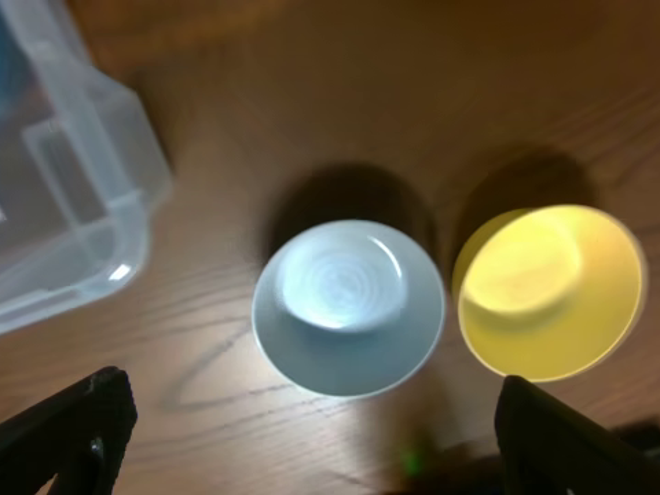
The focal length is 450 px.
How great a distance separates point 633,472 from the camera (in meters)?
0.059

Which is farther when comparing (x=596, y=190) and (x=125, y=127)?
(x=596, y=190)

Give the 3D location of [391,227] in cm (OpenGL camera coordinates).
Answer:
(4.2, 1.4, -30.7)

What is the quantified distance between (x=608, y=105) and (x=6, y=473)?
0.355m

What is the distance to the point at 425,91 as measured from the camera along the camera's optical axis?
0.939 ft

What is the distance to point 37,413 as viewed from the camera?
0.074 m

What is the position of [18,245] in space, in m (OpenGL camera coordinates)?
(-0.207, 0.001, -0.284)

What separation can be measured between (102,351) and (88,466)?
0.259m

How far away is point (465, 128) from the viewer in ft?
0.968

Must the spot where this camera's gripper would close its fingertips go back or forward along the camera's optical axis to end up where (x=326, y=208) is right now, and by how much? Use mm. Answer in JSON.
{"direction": "forward", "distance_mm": 206}

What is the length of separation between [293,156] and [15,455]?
0.243 meters

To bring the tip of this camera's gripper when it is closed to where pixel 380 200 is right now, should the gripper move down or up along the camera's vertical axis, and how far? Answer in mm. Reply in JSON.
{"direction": "up", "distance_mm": 66}

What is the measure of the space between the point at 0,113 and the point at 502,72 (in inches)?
12.34

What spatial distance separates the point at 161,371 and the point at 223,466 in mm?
96

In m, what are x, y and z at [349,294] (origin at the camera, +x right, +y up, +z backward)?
(0.014, -0.034, -0.319)

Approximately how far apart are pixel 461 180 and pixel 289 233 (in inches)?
4.77

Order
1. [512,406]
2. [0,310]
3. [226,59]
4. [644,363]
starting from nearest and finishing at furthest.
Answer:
[512,406] → [226,59] → [0,310] → [644,363]

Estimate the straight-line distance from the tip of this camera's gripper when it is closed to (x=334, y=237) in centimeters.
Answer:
21.5

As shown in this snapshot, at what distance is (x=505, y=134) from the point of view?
299 millimetres

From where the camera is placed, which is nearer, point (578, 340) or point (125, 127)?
point (125, 127)

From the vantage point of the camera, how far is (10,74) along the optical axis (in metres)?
0.255

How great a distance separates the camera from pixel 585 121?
30.2cm

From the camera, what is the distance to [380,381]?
29.4cm

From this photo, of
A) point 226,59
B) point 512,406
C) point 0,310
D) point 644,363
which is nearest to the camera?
point 512,406

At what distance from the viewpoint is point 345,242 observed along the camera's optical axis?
308mm

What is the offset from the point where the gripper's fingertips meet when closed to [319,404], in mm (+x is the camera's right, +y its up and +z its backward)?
(-3, -86, -247)
